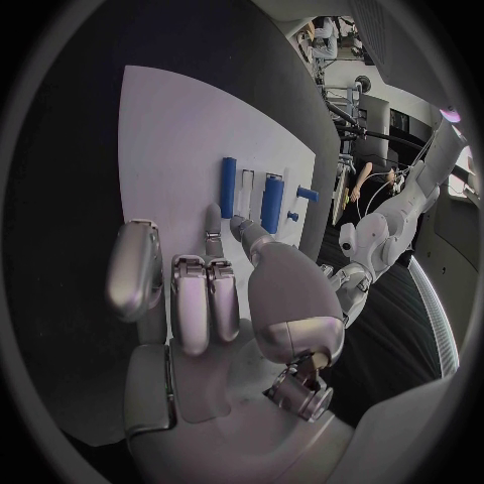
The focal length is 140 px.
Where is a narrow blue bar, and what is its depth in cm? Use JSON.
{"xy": [228, 186], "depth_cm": 13.3}
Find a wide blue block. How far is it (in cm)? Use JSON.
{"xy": [273, 202], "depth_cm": 16.2}
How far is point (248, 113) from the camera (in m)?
0.13
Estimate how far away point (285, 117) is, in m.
0.18
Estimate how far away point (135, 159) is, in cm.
7.7
